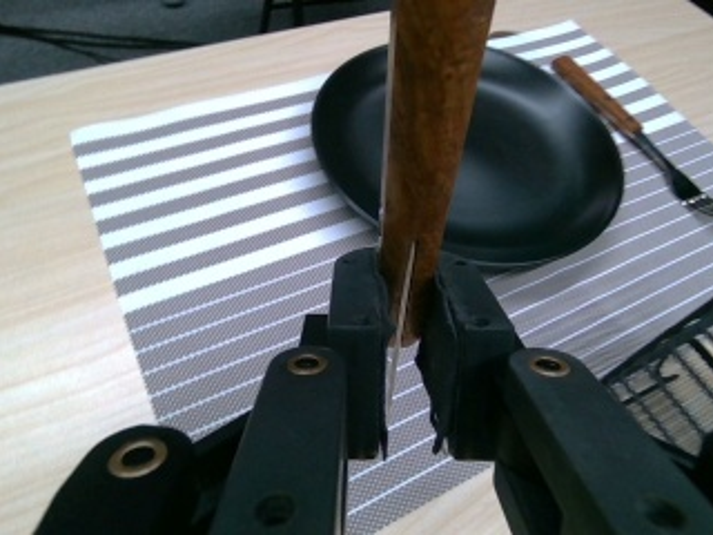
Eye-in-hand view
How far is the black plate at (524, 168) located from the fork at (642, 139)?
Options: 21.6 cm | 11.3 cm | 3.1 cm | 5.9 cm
11.3 cm
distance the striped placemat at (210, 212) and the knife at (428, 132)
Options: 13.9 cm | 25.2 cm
25.2 cm
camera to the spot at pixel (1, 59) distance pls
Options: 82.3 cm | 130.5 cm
130.5 cm
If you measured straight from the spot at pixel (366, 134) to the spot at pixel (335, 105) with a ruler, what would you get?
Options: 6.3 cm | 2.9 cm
2.9 cm
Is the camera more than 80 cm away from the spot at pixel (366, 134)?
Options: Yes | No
No
